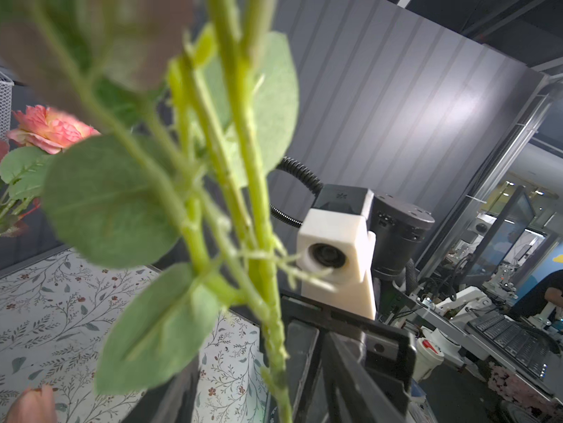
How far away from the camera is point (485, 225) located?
0.687m

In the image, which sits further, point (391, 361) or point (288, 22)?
point (288, 22)

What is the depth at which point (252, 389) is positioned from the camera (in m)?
0.598

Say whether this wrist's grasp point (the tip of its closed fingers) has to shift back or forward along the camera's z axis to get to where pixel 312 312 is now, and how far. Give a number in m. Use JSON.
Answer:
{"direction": "forward", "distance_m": 0.073}

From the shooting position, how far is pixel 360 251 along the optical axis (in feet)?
0.397

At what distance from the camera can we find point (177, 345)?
5.8cm

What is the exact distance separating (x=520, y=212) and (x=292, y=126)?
751 millimetres

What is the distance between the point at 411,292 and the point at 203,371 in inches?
21.06

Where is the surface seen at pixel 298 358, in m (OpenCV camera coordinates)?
(0.010, 0.082, 0.143)

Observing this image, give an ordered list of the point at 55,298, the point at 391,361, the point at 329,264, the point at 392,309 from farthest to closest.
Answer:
the point at 55,298 → the point at 392,309 → the point at 391,361 → the point at 329,264

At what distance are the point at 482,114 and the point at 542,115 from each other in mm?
117

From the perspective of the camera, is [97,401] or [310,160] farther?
[310,160]

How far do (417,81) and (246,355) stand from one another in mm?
837

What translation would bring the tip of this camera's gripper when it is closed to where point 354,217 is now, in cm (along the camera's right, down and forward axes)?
(4.6, -4.8, 3.0)

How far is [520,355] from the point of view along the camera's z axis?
1.776 ft

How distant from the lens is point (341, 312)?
0.166 m

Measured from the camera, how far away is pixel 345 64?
2.128 ft

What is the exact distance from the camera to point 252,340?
73.5 centimetres

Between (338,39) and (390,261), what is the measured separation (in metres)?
0.624

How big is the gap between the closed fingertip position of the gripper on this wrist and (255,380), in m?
0.648

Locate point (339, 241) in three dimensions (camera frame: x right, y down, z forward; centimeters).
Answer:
(2.8, 1.4, 12.0)

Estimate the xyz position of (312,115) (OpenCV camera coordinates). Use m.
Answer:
(0.086, -0.252, 0.683)

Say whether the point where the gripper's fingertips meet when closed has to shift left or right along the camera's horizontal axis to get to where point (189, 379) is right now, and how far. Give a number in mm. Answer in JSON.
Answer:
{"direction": "left", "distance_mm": 20}

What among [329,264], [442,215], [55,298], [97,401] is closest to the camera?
[329,264]

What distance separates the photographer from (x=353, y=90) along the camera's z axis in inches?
26.07

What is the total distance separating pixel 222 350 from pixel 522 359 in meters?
0.670

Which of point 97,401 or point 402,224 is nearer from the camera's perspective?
point 402,224
